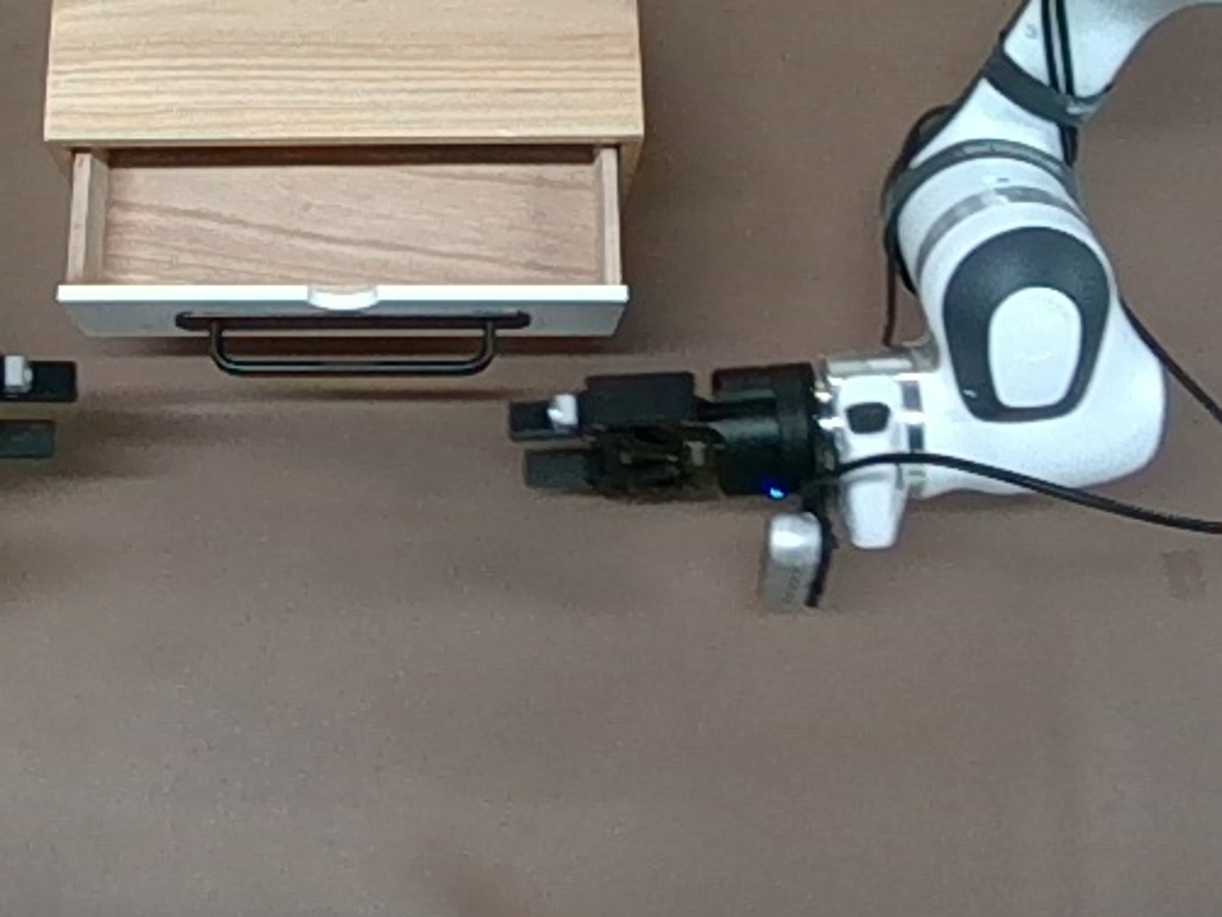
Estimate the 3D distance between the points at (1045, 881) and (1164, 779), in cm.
10.3
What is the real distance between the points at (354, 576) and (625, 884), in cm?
25.4
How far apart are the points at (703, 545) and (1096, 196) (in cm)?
38.4
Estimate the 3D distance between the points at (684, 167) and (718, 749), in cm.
40.2
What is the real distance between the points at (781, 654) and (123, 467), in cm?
45.3
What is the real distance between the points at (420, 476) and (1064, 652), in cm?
43.2
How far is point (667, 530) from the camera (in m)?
1.06
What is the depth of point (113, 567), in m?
1.05
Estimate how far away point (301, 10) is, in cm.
94.4
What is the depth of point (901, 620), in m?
1.04
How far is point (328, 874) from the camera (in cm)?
98.7
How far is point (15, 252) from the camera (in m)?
1.13
